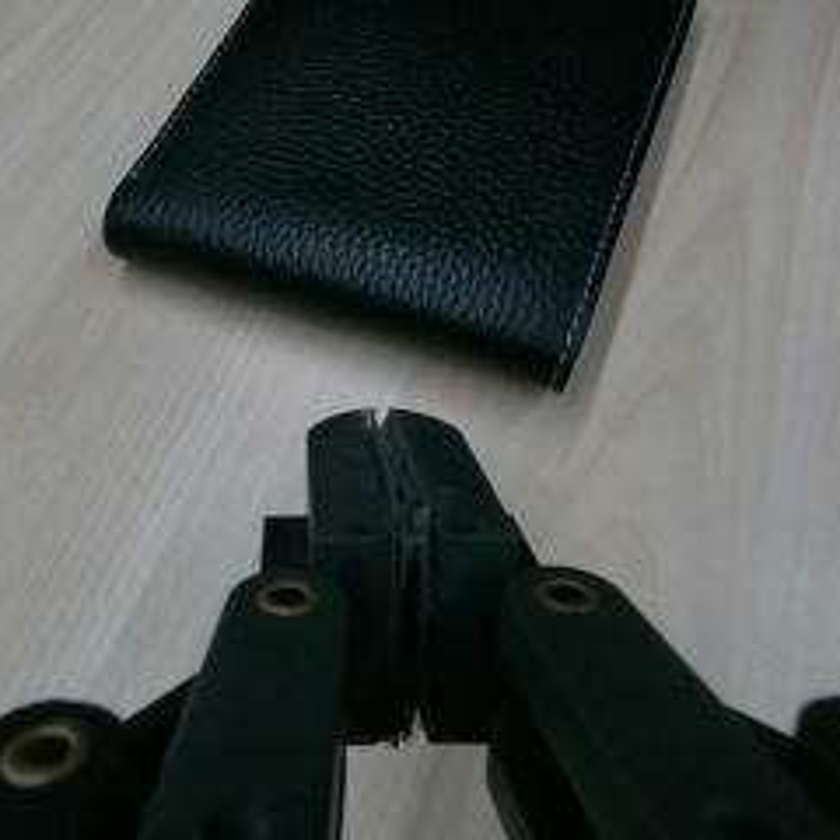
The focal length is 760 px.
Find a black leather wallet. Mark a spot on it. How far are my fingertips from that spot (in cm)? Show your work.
Where the fingertips would meet: at (383, 470), depth ≈ 11.4 cm
Black leather wallet: at (386, 166), depth ≈ 16.5 cm
Forward = object depth − fingertip depth = 16.5 − 11.4 = 5.1 cm
Right of the fingertips ≈ 0.5 cm
Down from the fingertips ≈ -6.3 cm
Straight-line distance = √(forward² + right² + down²) = √(5.1² + 0.5² + (-6.3)²) = 8.1 cm
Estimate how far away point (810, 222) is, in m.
0.161
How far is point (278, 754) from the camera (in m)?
0.051
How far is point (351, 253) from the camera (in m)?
0.156
